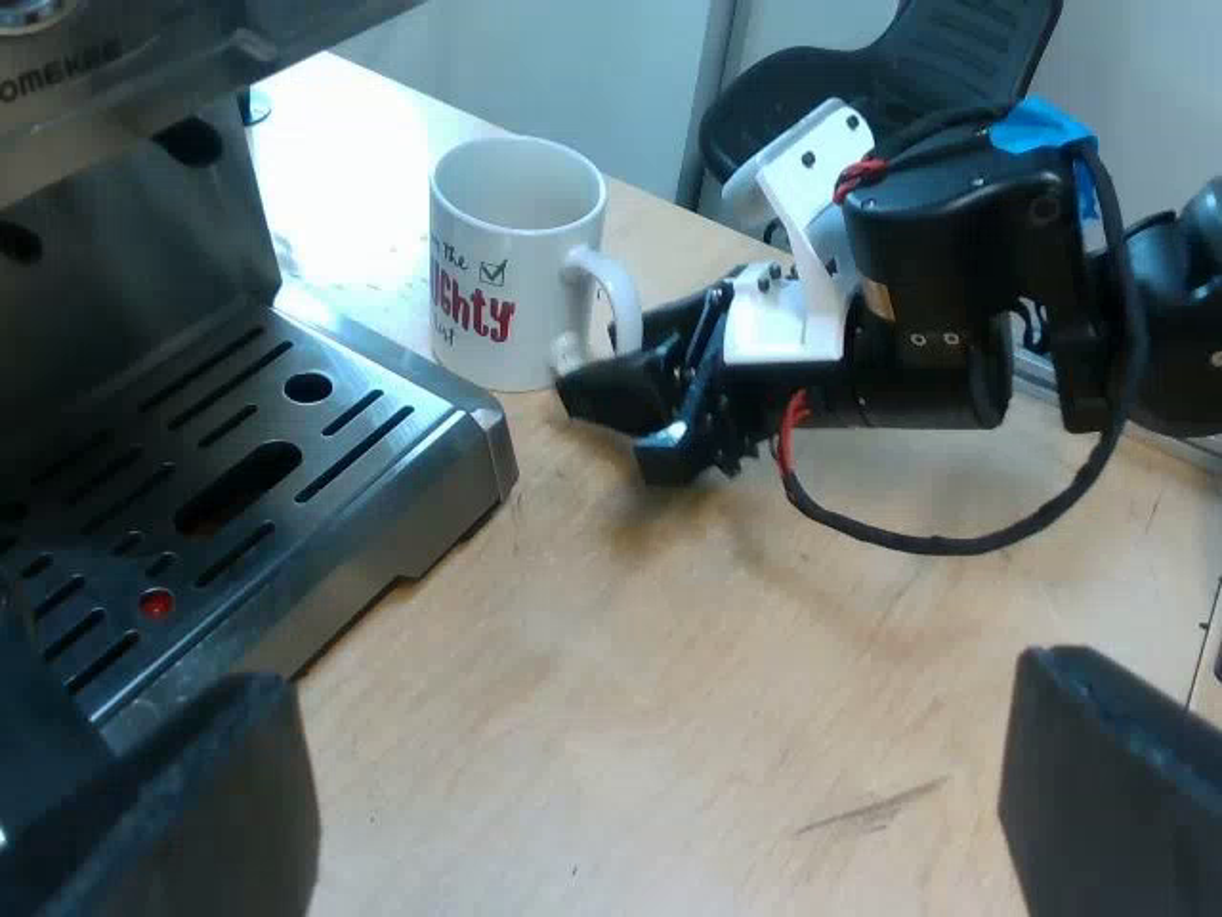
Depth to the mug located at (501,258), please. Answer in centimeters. 51 centimeters or so.
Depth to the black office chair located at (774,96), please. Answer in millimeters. Roughly 1310 millimeters from the viewpoint.
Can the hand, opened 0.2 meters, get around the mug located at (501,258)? Yes
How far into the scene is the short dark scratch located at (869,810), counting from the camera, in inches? The short dark scratch located at (869,810) sits about 17 inches away.
